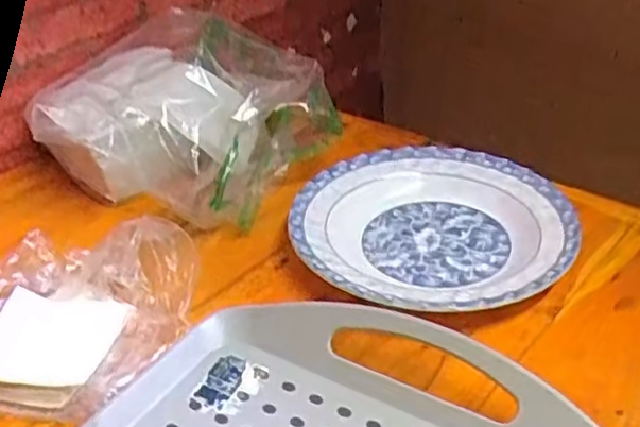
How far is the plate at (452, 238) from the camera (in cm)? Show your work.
Edges: (286, 228), (581, 228)
Physical size ≈ 23.5 cm
Size in pixels = 581 - 286 = 295 px
Focal length ≈ 710 px
Distance from the camera = focal length * physical size / size in pixels = 710 * 23.5 / 295 = 56.6 cm
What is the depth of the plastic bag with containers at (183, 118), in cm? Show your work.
Edges: (263, 38), (105, 200)
Physical size ≈ 20.2 cm
Size in pixels = sqrt((263 - 105)^2 + (200 - 38)^2) = 226 px
Distance from the camera = focal length * physical size / size in pixels = 710 * 20.2 / 226 = 63.5 cm
